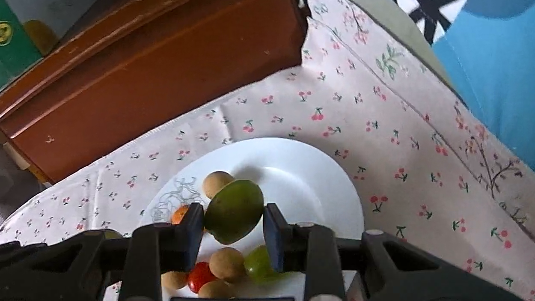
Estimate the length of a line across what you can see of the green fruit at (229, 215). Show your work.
Physical size ≈ 3.1 cm
Endpoints: (212, 234), (258, 187)
Size in pixels = sqrt((258 - 212)^2 + (234 - 187)^2) = 66 px
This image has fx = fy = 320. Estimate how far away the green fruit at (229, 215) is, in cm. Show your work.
Depth = focal length * physical size / size in pixels = 320 * 3.1 / 66 = 15.0 cm
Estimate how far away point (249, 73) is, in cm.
39.3
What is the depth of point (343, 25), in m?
0.272
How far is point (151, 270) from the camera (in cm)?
7.0
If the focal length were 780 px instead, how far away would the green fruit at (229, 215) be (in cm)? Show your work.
Depth = focal length * physical size / size in pixels = 780 * 3.1 / 66 = 36.6 cm
